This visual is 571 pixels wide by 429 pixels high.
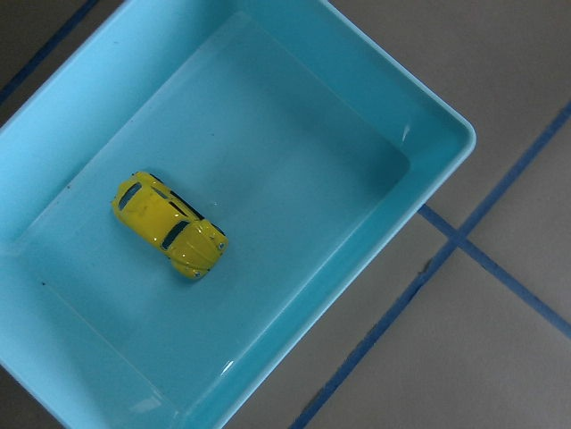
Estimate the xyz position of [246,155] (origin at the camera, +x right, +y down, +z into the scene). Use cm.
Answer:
(-3.7, -5.3, 38.0)

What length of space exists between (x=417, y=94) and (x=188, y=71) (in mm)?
213

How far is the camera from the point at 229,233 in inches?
14.74

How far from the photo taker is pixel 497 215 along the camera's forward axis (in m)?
0.38

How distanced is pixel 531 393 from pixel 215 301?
0.960ft

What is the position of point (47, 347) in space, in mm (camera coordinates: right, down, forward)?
(-180, 101, 309)

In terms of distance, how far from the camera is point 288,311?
0.36m

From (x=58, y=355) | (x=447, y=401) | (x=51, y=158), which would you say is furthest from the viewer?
(x=447, y=401)

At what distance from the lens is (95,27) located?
1.287 ft

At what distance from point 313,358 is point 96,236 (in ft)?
0.74

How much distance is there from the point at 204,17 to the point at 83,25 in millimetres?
127

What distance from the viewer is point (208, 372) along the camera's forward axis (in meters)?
0.37

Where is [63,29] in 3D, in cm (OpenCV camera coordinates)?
(-21.3, -17.6, 39.2)

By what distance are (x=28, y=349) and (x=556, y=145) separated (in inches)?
18.47

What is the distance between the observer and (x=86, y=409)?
28.4 centimetres

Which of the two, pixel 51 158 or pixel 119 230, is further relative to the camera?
pixel 119 230

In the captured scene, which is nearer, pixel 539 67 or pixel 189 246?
pixel 189 246

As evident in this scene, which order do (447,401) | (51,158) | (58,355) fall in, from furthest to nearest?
(447,401) > (51,158) > (58,355)

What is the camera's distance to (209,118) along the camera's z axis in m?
0.38

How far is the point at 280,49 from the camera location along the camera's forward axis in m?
0.39

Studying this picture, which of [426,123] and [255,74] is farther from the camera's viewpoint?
[255,74]

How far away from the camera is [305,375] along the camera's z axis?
368mm

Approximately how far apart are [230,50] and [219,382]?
30.3cm
